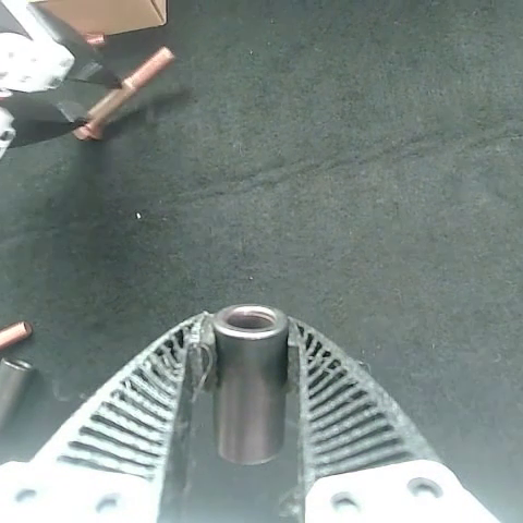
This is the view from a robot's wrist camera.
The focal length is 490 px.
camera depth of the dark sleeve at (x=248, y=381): 12 cm
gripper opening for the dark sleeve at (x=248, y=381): 2 cm
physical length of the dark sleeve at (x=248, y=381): 4 cm
